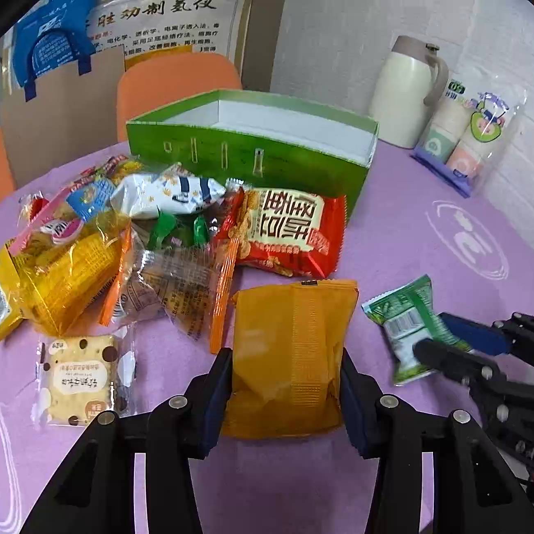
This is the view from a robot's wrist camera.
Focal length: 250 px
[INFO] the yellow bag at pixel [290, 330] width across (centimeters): 5
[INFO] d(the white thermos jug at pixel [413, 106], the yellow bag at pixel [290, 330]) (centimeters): 52
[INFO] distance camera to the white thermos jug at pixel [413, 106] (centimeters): 35
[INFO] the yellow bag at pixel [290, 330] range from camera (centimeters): 11
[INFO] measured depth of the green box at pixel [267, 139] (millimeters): 187
